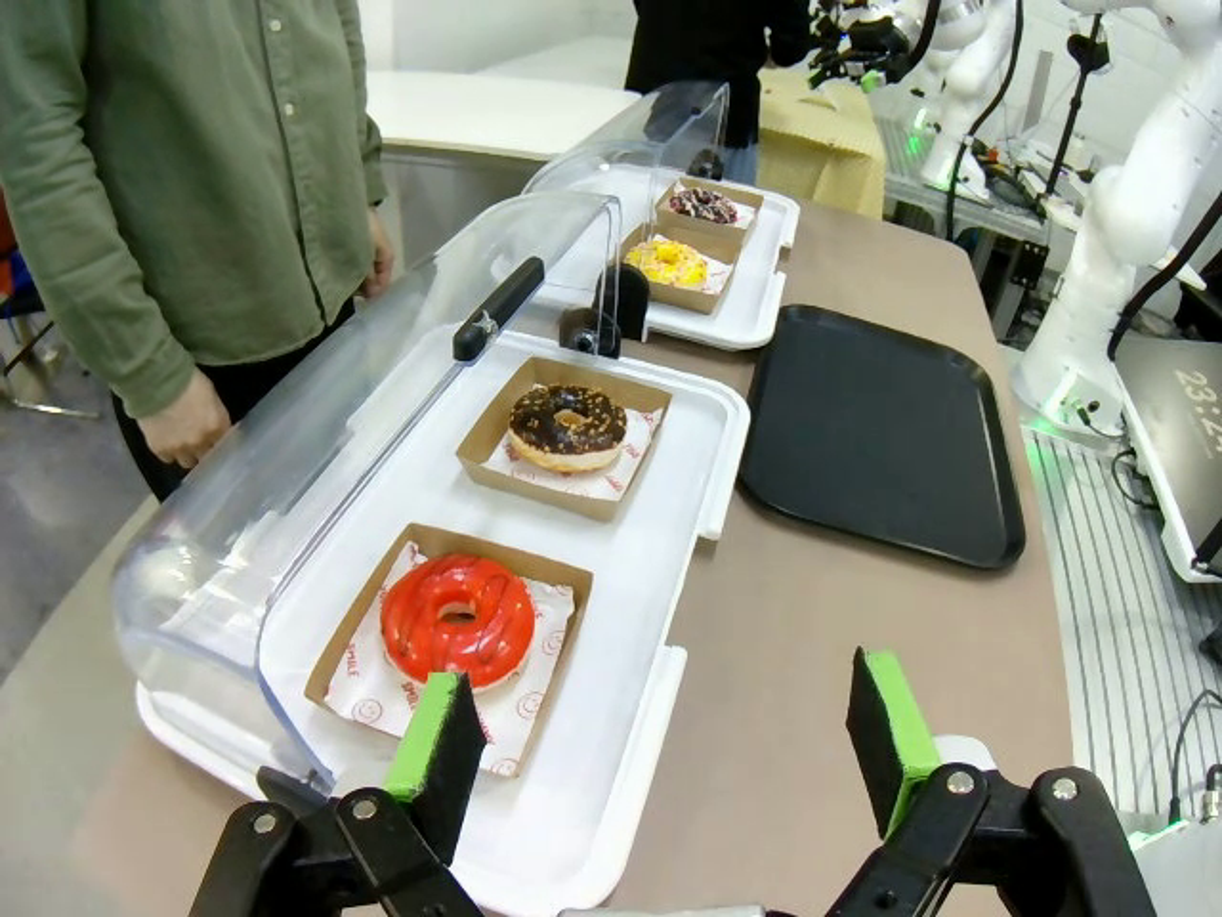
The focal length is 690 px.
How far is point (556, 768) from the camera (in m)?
0.369
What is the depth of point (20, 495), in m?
1.423
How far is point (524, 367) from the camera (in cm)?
63.3
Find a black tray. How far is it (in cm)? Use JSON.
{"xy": [875, 440], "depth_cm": 66.1}
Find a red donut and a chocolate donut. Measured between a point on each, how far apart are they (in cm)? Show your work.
Red donut: pixel (461, 612), depth: about 43.3 cm
Chocolate donut: pixel (566, 428), depth: about 56.4 cm
Difference across the image: about 14.0 cm
Depth difference = 56.4 - 43.3 = 13.1 cm
Distance = sqrt(difference across the image^2 + depth difference^2) = sqrt(14.0^2 + 13.1^2) = 19.2 cm
